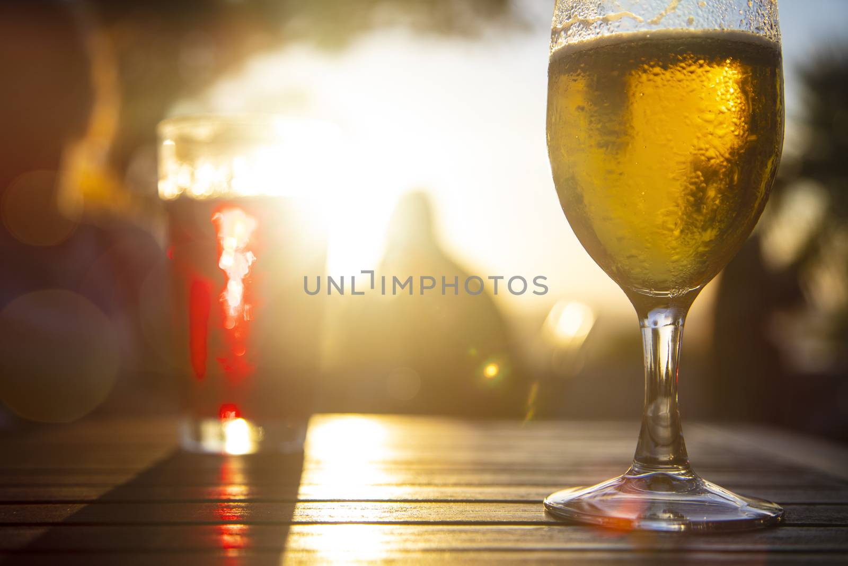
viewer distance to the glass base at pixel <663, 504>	15.0 inches.
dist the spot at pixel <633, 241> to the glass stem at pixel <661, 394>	2.0 inches.
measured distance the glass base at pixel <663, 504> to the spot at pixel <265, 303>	8.4 inches.
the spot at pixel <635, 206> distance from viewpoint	16.0 inches.
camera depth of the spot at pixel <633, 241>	16.2 inches.
